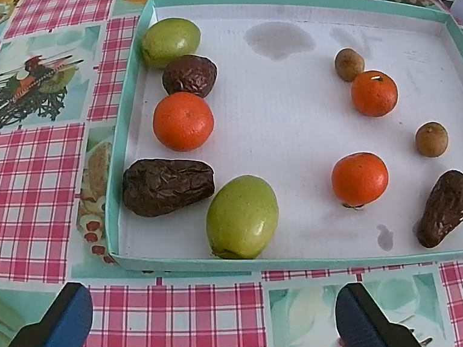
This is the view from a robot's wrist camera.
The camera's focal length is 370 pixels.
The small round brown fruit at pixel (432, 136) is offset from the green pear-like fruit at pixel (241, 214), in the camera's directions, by 5.5 in to the right, 2.0 in up and 1.2 in forward.
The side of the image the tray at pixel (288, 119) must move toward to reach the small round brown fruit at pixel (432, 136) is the right.
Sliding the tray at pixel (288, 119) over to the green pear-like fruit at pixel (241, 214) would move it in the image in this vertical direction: down.
